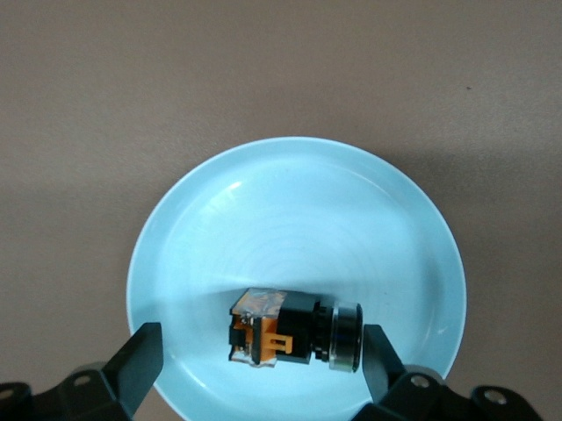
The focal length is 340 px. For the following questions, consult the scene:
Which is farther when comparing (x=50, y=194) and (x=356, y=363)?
(x=50, y=194)

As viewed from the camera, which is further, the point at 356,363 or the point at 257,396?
the point at 257,396

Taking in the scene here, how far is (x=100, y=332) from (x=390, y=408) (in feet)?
0.62

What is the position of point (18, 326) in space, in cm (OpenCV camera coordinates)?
(-16.5, 7.0, 21.1)

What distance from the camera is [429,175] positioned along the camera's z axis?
0.20 meters

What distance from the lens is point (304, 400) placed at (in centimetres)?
21.0

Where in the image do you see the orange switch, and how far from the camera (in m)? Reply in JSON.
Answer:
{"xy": [293, 331], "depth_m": 0.169}

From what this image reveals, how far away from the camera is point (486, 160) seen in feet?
0.63

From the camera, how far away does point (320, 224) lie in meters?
0.19

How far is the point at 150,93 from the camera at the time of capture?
191mm

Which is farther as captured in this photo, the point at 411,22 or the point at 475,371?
the point at 475,371

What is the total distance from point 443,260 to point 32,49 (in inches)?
10.11

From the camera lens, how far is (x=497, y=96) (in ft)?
0.62

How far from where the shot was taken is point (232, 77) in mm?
189

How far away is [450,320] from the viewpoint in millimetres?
189

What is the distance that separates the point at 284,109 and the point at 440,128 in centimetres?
8.9

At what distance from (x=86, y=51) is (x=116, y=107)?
3.4 centimetres

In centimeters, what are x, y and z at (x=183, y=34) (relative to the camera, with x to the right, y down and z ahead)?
(-5.5, -9.9, 18.6)
